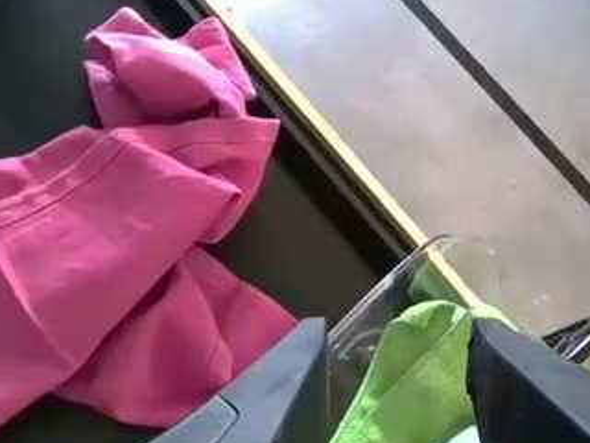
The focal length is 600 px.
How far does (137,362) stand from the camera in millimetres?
303

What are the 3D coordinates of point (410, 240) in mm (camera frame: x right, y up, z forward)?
(79, -13, 403)

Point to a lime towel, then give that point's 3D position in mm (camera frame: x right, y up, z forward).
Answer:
[395, 370], at (58, -85, 337)

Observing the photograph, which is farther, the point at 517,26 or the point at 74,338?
the point at 517,26

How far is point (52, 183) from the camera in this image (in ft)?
1.04

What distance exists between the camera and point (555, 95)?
6.409 ft

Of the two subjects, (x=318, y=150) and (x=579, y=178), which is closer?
(x=318, y=150)

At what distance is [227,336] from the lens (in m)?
0.34

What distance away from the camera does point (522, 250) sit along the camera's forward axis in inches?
62.96

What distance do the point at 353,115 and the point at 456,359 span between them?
1377 millimetres

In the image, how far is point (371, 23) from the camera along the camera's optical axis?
182.8 cm

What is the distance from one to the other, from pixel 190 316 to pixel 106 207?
0.225 ft

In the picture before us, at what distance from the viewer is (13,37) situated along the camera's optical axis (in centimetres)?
39.9

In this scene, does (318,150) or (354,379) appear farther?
(318,150)

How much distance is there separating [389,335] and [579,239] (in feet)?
5.08

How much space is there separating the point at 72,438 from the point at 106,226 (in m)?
0.10

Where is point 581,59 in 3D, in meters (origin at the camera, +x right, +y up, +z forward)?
(1.032, 0.581, 2.084)

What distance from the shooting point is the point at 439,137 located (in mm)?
1701
